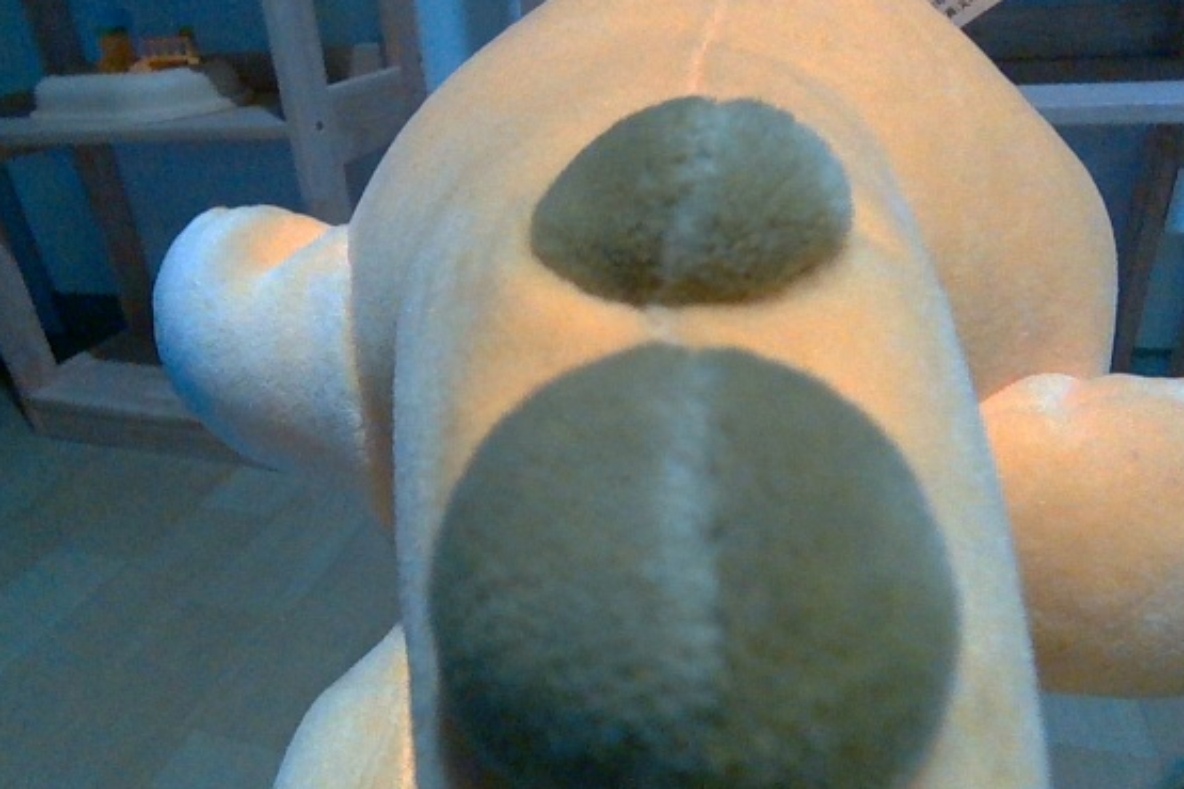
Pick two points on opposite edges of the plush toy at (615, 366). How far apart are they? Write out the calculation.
Physical size ~ 13.2 cm
Opposite edges: (169, 366), (1106, 366)
Size in pixels = 1106 - 169 = 937 px
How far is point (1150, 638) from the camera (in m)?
0.092
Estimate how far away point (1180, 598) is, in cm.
9.0
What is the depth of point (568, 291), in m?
0.067
